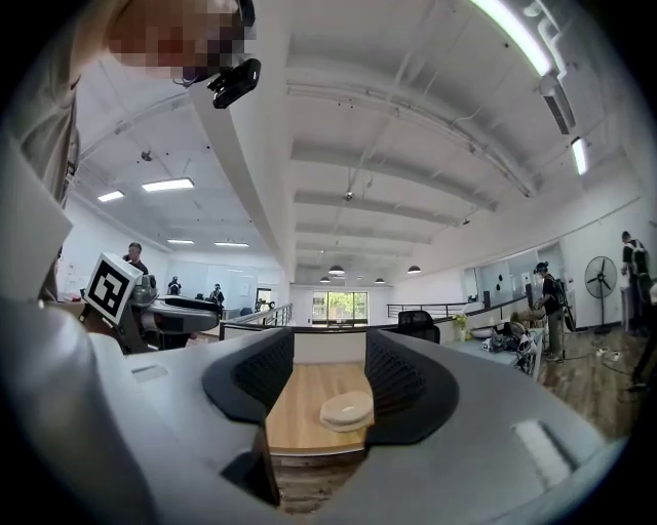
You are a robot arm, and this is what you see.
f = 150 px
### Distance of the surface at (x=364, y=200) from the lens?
4.00m.

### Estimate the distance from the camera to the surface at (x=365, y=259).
6.84m.

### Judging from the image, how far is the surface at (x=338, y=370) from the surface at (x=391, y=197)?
4.00m.

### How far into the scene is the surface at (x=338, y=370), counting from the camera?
0.96m.

